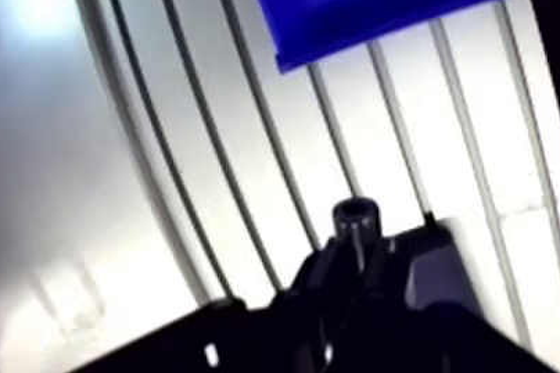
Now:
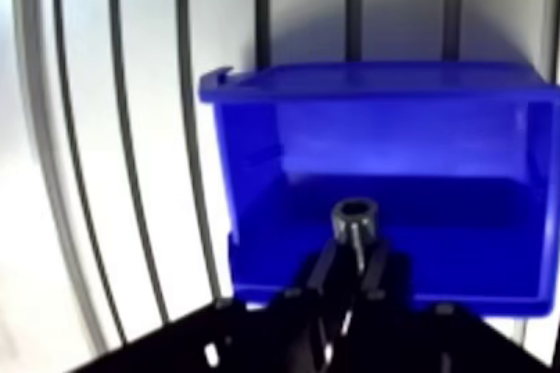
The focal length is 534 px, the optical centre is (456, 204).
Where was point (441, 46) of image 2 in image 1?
out of view
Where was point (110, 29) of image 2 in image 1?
out of view
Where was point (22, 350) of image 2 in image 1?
[109, 302]
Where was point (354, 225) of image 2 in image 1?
moved
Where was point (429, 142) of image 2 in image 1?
out of view
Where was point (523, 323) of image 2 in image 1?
[521, 77]
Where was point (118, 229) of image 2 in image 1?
[183, 123]
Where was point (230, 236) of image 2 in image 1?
[277, 53]
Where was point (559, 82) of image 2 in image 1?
out of view
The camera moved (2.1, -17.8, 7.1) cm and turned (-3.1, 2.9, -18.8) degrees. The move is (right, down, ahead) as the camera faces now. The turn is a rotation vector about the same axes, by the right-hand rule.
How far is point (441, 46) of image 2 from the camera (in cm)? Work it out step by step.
In image 1: out of view, so can't triangulate
Estimated depth ≈ 26.1 cm
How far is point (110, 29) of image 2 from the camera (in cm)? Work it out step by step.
In image 1: out of view, so can't triangulate
Estimated depth ≈ 25.6 cm
